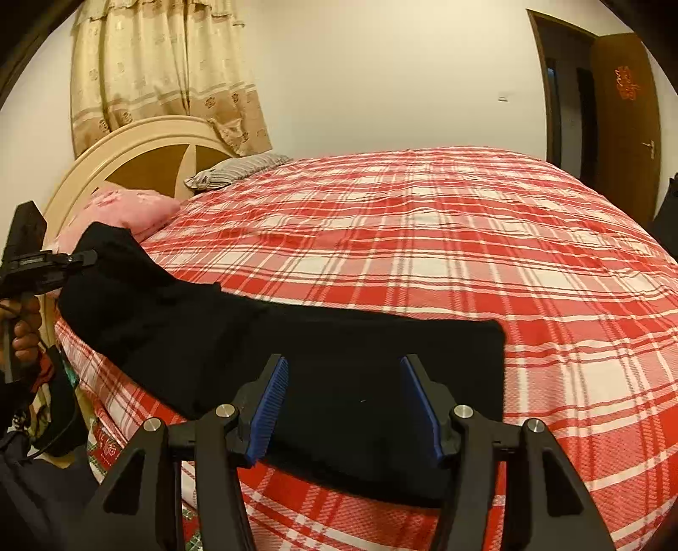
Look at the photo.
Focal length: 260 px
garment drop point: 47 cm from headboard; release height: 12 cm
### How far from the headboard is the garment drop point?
The garment drop point is 47 cm from the headboard.

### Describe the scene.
A bedroom is seen from beside a bed with a checked red and white cover, with a dark garment laid across its near edge. Pillows sit by a curved headboard on the left, and a brown door stands open at the back right. Gripper fingers reach in from the bottom, and a hand holds another device at the left edge.

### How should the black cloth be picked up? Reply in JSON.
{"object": "black cloth", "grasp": "pinch a free edge", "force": "gentle", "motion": "lift slowly", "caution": "avoid gripping the bed cover underneath"}

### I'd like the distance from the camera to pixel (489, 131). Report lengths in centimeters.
166

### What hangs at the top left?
A beige patterned curtain hangs at the top left.

